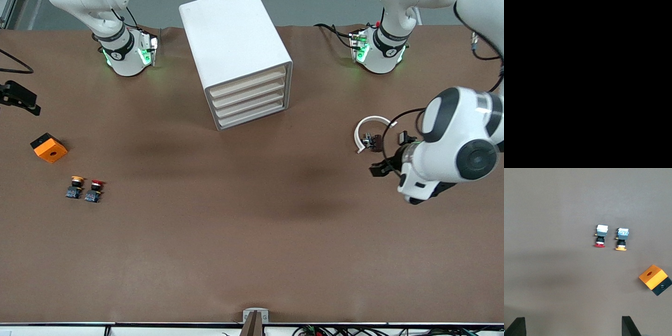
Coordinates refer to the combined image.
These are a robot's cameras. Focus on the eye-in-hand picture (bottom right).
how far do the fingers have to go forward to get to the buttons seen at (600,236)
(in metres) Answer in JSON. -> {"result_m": 0.415}
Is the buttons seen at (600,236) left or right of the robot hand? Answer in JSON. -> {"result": "right"}
